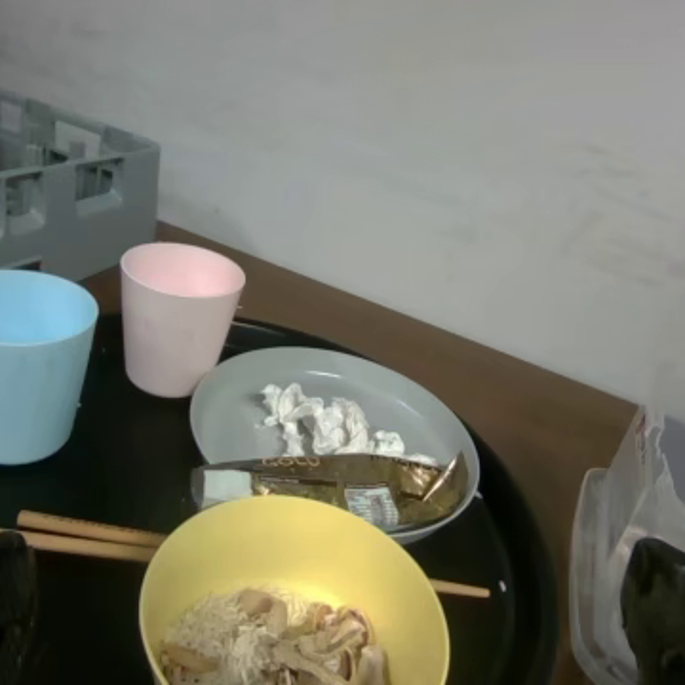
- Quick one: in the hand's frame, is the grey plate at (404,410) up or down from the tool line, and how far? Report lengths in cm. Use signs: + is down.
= +16.2
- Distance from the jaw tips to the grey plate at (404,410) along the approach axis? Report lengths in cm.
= 31.8
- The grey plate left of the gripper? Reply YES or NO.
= NO
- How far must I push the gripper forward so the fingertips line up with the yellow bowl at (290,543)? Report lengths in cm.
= 14.8
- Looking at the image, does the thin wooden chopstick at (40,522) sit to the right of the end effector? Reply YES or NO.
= NO
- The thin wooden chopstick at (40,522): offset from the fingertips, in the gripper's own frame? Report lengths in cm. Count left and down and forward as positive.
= [+13.8, +13.0, +15.9]
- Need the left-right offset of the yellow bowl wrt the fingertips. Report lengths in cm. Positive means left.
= +1.7
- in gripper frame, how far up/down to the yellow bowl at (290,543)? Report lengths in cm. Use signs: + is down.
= +13.2
